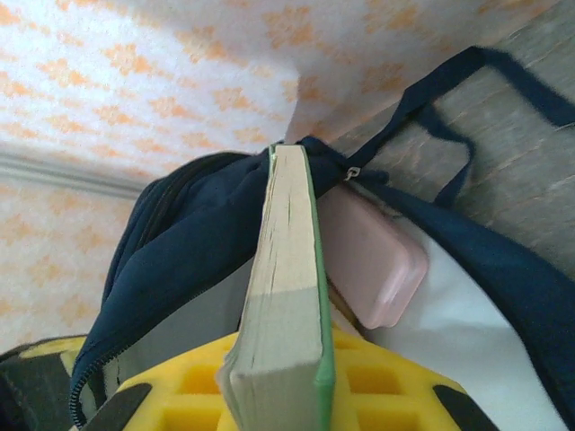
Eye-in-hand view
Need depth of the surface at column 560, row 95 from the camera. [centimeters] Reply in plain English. 27 cm.
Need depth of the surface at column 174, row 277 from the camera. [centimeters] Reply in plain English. 17 cm.
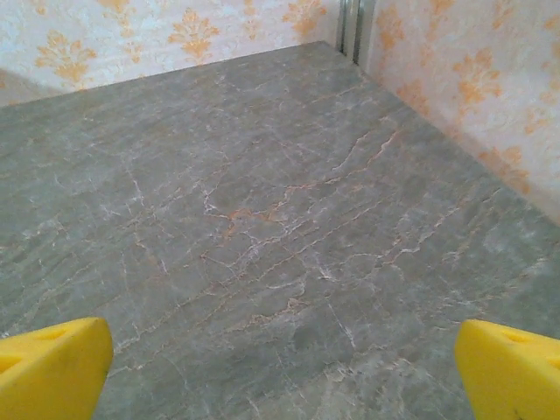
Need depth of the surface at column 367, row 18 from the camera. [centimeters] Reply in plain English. 43 cm.
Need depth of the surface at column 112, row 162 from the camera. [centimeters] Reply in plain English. 30 cm.
